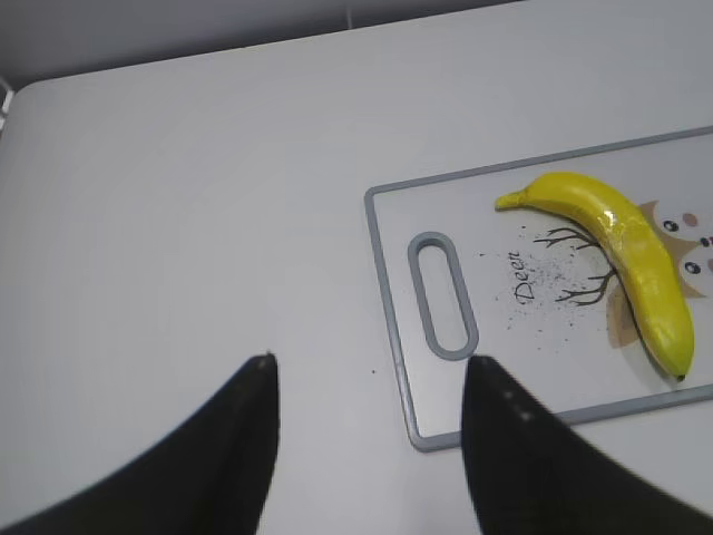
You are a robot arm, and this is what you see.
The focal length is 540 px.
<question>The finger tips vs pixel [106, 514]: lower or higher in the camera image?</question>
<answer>higher</answer>
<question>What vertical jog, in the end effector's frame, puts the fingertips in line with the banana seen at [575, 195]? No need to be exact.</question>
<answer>down 4 cm</answer>
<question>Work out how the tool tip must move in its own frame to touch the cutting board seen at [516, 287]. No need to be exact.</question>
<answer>right 12 cm; down 11 cm; forward 29 cm</answer>
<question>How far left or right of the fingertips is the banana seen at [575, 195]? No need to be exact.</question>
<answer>right 17 cm</answer>
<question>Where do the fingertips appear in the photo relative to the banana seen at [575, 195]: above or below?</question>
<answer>below</answer>
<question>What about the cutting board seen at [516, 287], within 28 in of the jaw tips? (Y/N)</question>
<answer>Y</answer>
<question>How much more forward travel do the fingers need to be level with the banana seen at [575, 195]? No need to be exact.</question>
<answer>32 cm</answer>
